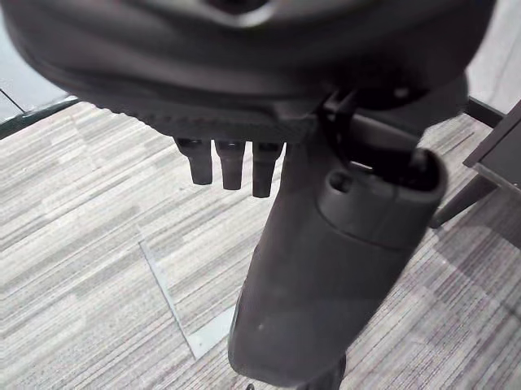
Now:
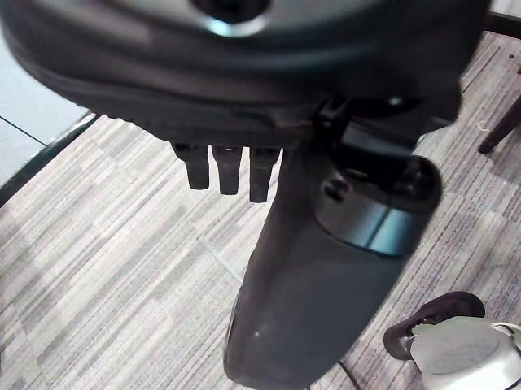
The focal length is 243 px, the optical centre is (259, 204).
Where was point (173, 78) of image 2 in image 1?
on the gripper
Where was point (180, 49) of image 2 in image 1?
on the gripper
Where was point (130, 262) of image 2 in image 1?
on the gripper
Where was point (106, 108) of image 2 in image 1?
on the gripper
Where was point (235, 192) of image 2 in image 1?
on the gripper
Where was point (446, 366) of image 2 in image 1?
out of view
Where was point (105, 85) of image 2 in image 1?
on the gripper
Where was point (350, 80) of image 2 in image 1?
on the gripper
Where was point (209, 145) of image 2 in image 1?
on the gripper
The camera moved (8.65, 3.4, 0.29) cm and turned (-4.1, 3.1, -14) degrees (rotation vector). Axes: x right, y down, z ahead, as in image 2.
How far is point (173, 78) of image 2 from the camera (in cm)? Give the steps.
Match in image 1: it moves with the camera, so can't triangulate
Depth ≈ 4.6 cm
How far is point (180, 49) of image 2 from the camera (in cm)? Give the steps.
Match in image 1: it moves with the camera, so can't triangulate
Depth ≈ 4.1 cm
